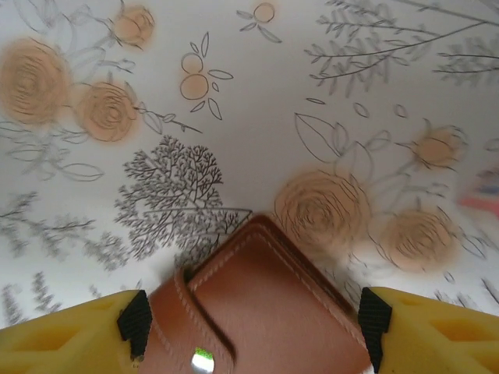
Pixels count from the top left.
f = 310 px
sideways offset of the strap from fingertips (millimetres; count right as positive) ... -27
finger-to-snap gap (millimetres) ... 45
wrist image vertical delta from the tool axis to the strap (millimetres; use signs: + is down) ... 23
